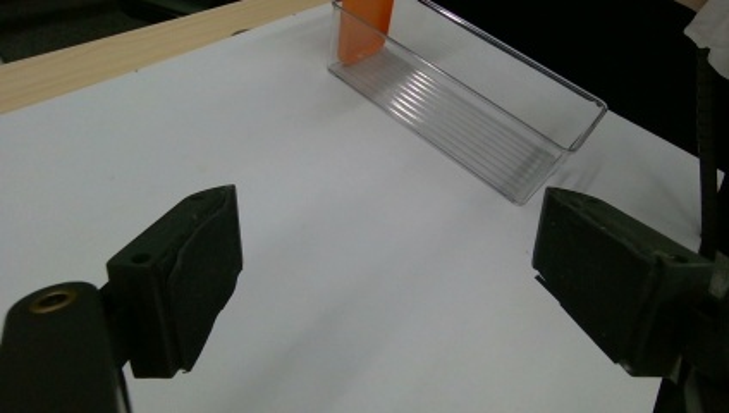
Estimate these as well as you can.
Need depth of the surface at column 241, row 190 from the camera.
~29.7 cm

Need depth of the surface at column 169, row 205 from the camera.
~27.7 cm

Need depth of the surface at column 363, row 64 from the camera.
~41.5 cm

